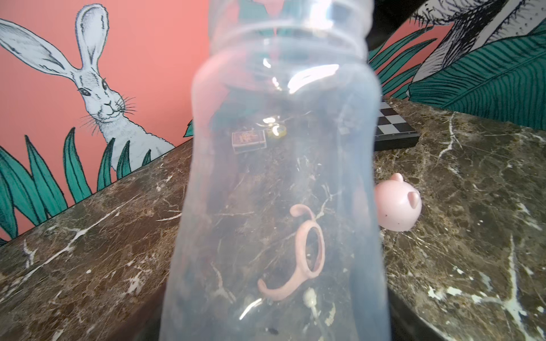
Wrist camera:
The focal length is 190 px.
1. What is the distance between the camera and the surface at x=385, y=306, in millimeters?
70 mm
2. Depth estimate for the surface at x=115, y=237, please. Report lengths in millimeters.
321 mm
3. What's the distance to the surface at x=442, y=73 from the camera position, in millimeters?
523 mm
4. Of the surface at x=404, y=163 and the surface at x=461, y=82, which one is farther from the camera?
The surface at x=461, y=82
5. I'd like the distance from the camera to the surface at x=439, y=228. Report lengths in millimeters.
276 mm
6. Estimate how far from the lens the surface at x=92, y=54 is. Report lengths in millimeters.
352 mm
